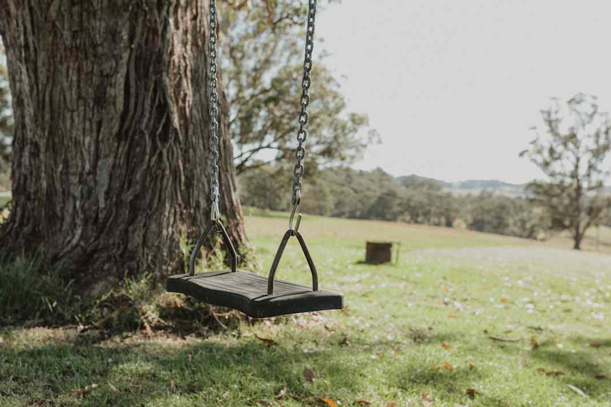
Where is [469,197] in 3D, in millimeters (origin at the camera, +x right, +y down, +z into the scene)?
(20606, -787, 65548)

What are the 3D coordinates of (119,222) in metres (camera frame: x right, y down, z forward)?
(-1.66, 0.17, 4.65)

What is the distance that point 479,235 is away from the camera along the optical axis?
27411 millimetres

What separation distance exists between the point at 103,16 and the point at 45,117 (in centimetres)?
108

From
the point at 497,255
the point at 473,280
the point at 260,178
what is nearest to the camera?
the point at 473,280

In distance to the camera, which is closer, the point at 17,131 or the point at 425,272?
the point at 17,131

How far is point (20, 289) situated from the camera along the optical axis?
4.47m

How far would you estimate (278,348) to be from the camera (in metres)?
4.20

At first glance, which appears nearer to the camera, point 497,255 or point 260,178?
point 497,255

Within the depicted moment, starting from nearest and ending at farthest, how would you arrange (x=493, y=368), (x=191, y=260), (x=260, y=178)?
(x=191, y=260)
(x=493, y=368)
(x=260, y=178)

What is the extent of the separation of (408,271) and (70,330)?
21.0 ft

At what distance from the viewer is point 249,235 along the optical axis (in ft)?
49.1

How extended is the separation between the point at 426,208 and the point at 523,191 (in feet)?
63.4

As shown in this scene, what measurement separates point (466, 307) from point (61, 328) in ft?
16.0

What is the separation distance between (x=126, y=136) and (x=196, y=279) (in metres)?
2.21

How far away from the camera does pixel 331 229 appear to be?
2178cm

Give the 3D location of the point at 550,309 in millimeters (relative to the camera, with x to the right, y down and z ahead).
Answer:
(3386, 1473, 7237)

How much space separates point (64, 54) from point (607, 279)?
1029 cm

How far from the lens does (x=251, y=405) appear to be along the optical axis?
3.19m

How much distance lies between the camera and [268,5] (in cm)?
894

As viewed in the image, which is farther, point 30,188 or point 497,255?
point 497,255

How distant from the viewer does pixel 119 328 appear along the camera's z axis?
4.30 meters

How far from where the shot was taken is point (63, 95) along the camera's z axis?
4.70 m
